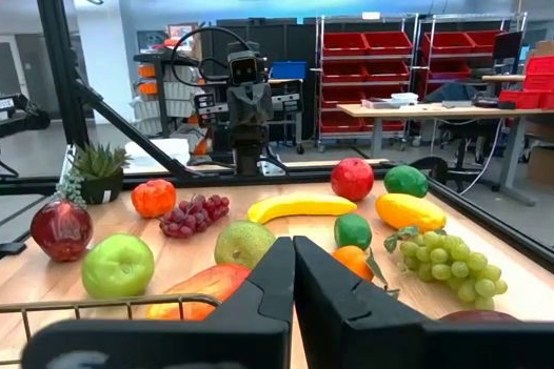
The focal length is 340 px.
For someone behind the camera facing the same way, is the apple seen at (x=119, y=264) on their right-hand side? No
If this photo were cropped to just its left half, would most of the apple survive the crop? Yes
